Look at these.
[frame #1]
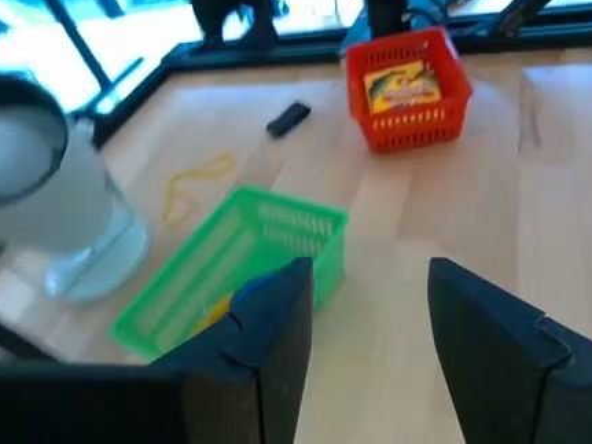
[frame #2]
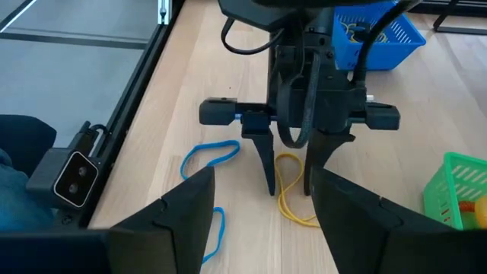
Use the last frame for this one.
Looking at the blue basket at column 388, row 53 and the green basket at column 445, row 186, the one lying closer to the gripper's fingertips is the green basket.
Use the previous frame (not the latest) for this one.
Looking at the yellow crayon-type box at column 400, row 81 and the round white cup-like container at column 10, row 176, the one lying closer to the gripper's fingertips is the round white cup-like container.
